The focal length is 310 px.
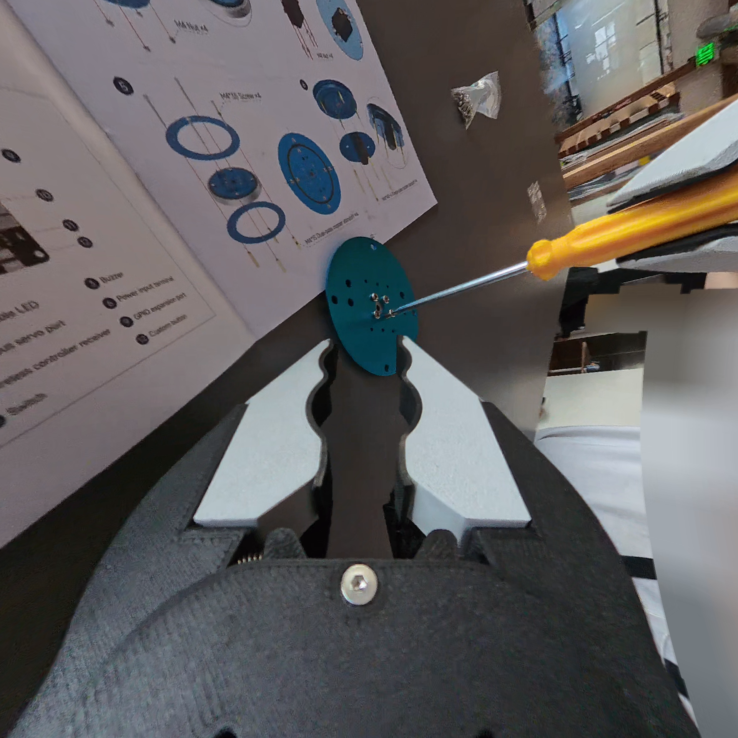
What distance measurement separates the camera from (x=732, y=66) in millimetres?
4380

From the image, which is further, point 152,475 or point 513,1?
point 513,1

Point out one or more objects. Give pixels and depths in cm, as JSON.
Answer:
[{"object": "teal disc", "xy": [369, 307], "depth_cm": 17.4}, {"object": "screw", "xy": [391, 313], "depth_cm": 18.3}, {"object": "dark table", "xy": [479, 200], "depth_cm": 33.8}]

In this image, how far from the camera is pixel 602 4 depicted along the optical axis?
4.993m

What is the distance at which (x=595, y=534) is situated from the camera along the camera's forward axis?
60mm

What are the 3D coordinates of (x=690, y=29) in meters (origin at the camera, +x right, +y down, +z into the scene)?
(4.862, -5.130, 4.682)

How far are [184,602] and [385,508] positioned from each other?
133 mm

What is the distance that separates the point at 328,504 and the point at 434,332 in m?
0.147

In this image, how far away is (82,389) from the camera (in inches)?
2.97

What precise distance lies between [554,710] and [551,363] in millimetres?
4092

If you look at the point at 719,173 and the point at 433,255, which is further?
the point at 433,255

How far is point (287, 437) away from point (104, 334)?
0.055 m

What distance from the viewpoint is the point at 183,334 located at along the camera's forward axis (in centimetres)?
9.8

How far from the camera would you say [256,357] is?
12.4 cm

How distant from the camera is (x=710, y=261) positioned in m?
0.108

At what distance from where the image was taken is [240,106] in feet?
0.435

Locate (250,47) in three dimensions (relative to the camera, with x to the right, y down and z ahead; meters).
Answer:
(-0.054, -0.145, 0.140)

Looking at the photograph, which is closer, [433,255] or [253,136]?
[253,136]
